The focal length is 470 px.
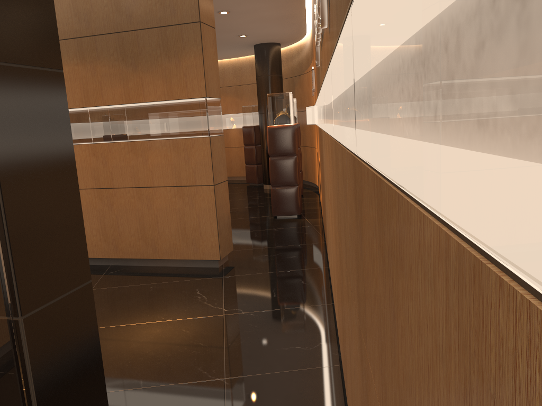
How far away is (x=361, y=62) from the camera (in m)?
1.09

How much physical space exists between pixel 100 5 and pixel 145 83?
0.94 metres

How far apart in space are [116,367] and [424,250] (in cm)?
308

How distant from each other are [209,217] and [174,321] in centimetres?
149

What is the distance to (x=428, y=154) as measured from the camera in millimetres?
506

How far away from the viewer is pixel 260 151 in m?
11.8

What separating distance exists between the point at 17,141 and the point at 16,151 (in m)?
0.04

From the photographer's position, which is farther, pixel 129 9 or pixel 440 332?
pixel 129 9

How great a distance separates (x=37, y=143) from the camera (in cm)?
174

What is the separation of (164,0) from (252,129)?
22.7ft

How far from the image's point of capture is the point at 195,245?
5.19 metres

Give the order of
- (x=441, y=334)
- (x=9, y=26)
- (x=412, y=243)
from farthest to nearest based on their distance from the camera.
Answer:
1. (x=9, y=26)
2. (x=412, y=243)
3. (x=441, y=334)

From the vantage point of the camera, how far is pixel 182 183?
5095 mm

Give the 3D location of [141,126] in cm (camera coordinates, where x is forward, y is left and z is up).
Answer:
(511, 141, 83)

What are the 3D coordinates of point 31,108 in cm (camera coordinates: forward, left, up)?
(171, 87, 34)

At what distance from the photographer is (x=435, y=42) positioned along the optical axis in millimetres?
457

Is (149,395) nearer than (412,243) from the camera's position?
No

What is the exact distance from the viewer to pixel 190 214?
514 cm

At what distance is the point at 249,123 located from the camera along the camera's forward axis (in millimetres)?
11752

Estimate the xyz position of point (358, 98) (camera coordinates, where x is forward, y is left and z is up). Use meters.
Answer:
(1.19, -0.22, 0.26)

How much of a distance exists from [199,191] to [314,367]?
2598mm

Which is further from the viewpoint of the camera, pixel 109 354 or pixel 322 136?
pixel 322 136

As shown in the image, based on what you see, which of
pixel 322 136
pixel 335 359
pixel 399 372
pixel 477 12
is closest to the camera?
pixel 477 12
